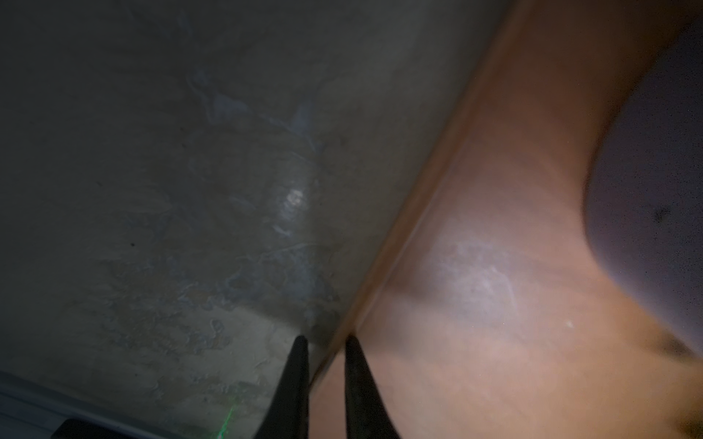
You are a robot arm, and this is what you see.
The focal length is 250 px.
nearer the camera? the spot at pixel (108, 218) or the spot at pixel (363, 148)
the spot at pixel (363, 148)
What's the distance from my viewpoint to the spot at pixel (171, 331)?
0.112 m
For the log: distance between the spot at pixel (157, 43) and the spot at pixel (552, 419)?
0.183 m
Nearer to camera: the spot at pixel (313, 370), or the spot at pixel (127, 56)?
the spot at pixel (127, 56)
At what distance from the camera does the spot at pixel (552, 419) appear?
0.099 m
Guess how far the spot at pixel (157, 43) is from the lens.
0.064 m
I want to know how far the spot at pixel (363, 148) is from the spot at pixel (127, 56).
0.067 m
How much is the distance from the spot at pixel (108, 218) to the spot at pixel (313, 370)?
0.098 m
